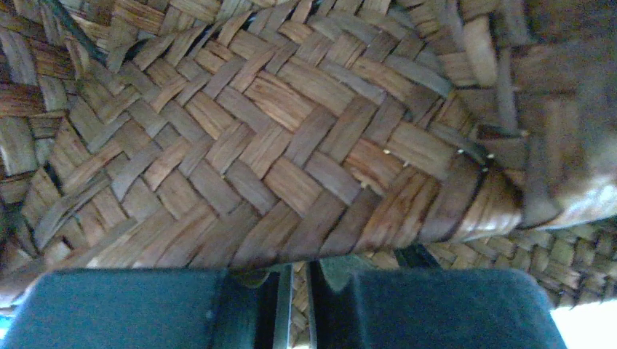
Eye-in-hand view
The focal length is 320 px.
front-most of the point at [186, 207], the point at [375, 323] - the point at [375, 323]
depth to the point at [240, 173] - 88 mm
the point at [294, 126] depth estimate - 91 mm
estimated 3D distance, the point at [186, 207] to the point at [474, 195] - 75 mm
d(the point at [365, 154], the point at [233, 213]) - 38 mm
